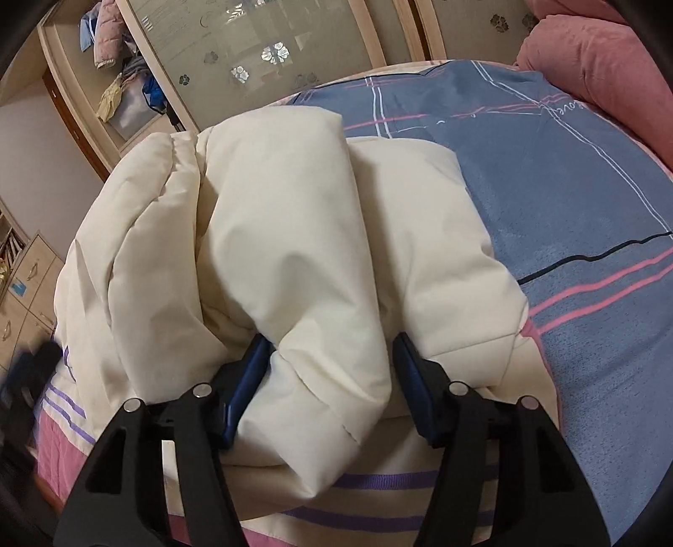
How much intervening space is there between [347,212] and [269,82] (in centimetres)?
98.0

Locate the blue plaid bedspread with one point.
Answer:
(589, 202)

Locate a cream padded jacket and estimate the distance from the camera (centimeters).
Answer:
(295, 236), 9.4 centimeters

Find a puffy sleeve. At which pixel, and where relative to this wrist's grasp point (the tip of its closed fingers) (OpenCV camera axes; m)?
[311,320], offset (-0.008, -0.021, -0.040)

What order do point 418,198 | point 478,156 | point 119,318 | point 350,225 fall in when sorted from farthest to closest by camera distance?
point 478,156
point 418,198
point 350,225
point 119,318

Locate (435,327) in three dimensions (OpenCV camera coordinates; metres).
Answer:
(0.043, 0.022, 0.101)

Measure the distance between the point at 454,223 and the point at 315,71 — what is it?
36.81 inches

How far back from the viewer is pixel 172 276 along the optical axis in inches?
3.41

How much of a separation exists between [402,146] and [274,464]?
0.657ft

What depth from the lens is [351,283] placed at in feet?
0.287

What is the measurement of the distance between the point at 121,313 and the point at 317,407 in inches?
2.93

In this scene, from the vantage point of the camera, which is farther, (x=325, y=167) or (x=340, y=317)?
(x=325, y=167)

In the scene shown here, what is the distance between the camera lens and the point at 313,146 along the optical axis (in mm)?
115

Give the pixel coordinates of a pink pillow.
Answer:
(597, 55)

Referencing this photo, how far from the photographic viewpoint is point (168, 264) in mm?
87

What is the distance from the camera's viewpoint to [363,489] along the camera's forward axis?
0.087m

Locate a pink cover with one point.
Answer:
(55, 446)

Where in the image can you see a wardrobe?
(274,51)

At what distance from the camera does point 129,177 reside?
9.8 centimetres

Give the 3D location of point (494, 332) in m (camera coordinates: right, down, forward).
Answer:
(0.068, 0.024, 0.092)

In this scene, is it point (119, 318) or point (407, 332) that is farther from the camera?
point (407, 332)

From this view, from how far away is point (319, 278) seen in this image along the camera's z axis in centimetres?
8.9

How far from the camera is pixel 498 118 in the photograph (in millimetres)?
277
